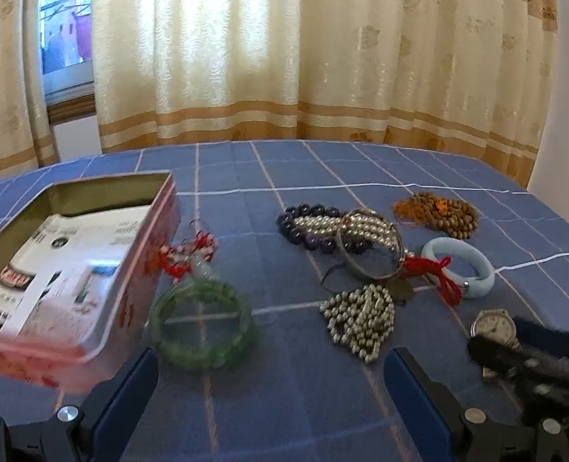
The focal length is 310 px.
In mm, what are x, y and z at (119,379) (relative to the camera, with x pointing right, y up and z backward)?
(-49, -43, -74)

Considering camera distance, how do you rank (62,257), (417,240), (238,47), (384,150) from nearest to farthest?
(62,257), (417,240), (384,150), (238,47)

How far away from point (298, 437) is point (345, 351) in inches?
2.44

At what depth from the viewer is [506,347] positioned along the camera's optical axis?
0.14 metres

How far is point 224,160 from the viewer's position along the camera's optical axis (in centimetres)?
42.4

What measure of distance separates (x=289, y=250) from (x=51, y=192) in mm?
256

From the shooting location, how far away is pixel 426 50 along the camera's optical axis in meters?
0.85

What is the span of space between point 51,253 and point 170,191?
131mm

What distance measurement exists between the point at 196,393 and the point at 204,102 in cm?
75.1

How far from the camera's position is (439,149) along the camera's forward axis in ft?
3.42

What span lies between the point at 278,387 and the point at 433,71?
115.9 cm

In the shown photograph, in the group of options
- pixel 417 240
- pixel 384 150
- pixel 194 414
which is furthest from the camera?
pixel 384 150

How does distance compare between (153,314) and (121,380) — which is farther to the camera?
(153,314)

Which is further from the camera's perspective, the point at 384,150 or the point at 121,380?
the point at 384,150

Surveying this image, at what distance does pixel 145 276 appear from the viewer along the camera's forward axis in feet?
0.61

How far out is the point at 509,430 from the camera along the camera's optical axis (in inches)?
2.00

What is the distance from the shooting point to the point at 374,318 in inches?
7.13

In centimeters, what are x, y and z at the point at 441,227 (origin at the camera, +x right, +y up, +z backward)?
(16.7, 0.7, -29.8)

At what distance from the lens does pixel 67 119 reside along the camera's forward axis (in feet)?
2.32

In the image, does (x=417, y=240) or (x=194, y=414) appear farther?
(x=417, y=240)

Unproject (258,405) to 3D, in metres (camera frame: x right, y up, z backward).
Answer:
(-0.012, -0.086, -0.134)

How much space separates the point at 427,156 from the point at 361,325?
489mm

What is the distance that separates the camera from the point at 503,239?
302 mm
